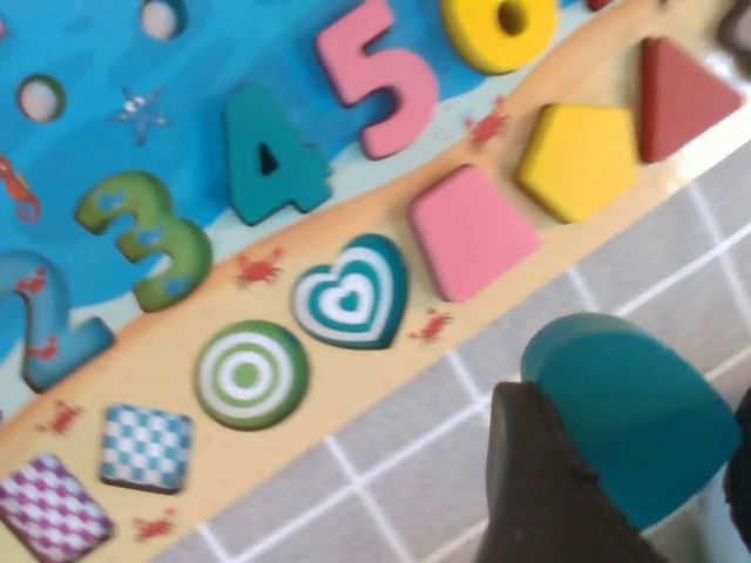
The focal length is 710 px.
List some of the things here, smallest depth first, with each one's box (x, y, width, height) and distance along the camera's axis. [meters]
- teal heart block: [521, 313, 219, 217], 0.117 m
- pink number five: [317, 0, 122, 160], 0.201 m
- green number three: [76, 170, 136, 142], 0.208 m
- wooden puzzle board: [0, 0, 751, 563], 0.214 m
- pink trapezoid block: [411, 167, 130, 136], 0.215 m
- yellow pentagon block: [516, 104, 124, 118], 0.217 m
- purple checkered block: [0, 454, 114, 109], 0.218 m
- blue checkered square block: [101, 405, 93, 89], 0.220 m
- teal heart block: [291, 233, 117, 117], 0.221 m
- red triangle block: [640, 38, 103, 125], 0.221 m
- green round block: [195, 320, 115, 110], 0.221 m

